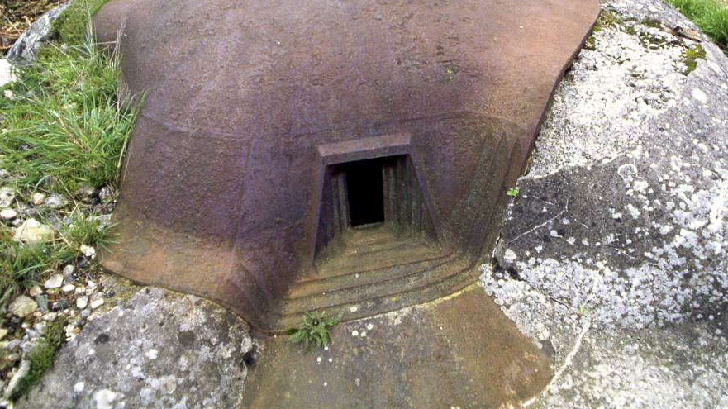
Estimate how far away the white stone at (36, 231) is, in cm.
183.1
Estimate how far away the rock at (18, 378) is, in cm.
153.3
